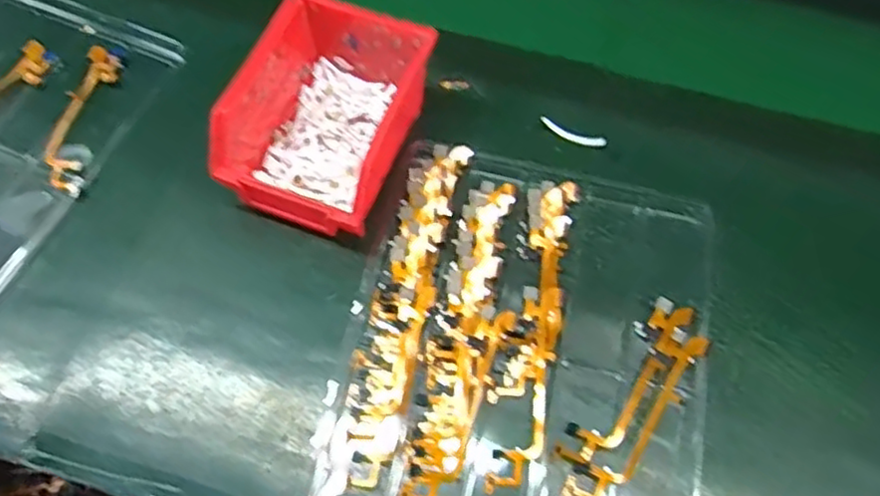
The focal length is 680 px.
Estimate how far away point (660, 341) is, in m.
0.408
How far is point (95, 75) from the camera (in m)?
0.487
